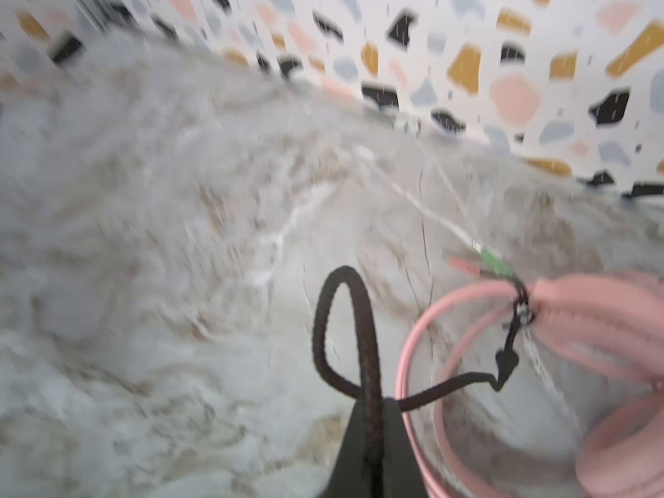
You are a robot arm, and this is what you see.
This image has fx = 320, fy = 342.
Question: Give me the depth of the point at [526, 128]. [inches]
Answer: The camera is separated from the point at [526, 128] by 13.9 inches.

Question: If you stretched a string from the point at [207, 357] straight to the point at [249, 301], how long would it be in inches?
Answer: Between the point at [207, 357] and the point at [249, 301], the distance is 2.4 inches.

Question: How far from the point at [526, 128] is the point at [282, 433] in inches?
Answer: Measured in 3D, the distance from the point at [282, 433] to the point at [526, 128] is 15.7 inches.

